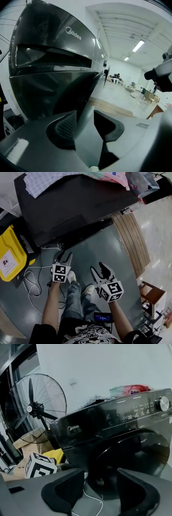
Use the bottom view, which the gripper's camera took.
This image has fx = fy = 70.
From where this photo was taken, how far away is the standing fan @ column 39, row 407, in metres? ~0.731 m
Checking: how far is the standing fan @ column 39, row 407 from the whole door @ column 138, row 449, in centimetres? ~92.0 cm
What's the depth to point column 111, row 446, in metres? ~0.249 m
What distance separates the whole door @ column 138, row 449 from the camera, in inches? ~9.4 in
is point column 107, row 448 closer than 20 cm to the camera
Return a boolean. False
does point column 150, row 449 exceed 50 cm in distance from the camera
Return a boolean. False
